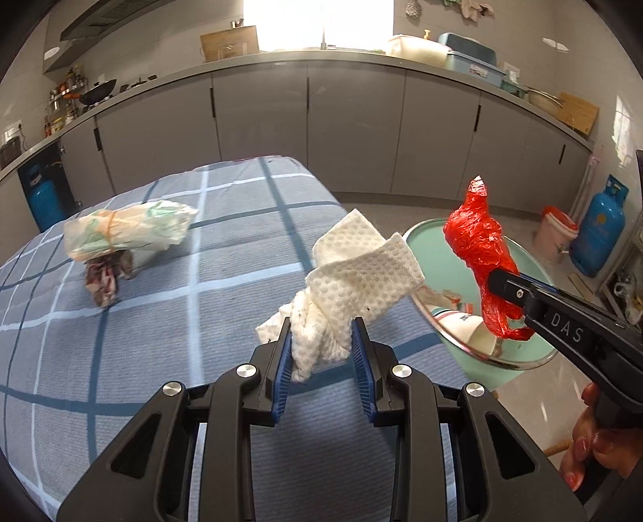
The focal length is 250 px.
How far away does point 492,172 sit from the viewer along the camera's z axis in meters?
1.090

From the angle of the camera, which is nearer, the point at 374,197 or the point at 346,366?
the point at 346,366

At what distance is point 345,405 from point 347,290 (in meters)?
0.075

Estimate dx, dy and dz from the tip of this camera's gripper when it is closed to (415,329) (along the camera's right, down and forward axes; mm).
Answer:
(70, 14, 40)

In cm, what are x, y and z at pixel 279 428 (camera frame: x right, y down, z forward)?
(-2.5, 9.6, 12.0)

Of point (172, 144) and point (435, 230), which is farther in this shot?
point (172, 144)

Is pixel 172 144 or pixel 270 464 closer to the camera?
pixel 270 464

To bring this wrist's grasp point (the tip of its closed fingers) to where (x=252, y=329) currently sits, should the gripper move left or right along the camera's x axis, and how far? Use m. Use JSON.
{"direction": "left", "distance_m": 0.051}

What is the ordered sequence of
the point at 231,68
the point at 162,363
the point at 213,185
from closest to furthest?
1. the point at 162,363
2. the point at 213,185
3. the point at 231,68

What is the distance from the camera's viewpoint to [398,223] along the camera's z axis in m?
1.171

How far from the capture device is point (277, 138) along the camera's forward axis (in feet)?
3.351

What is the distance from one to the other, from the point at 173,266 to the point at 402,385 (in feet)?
0.764

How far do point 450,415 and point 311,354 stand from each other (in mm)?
61

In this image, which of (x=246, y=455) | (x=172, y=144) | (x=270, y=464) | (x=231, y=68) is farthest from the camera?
(x=172, y=144)

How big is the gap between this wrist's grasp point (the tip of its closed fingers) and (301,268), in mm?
97

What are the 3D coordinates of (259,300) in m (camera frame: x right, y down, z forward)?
(-0.050, 0.029, 0.193)

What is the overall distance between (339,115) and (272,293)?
1.023m

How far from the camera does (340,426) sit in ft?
0.399

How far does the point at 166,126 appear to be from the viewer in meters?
0.913

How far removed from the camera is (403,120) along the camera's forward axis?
954 mm

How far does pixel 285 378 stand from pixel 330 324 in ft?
0.116

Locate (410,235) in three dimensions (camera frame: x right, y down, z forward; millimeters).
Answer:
(97, -31, 261)

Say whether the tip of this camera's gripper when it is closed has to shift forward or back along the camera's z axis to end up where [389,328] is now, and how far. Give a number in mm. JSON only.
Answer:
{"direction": "forward", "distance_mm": 43}

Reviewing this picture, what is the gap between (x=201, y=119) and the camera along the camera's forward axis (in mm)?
922

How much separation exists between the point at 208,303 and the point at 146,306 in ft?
0.214

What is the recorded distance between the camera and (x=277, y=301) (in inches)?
7.61

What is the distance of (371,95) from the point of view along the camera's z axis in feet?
2.897
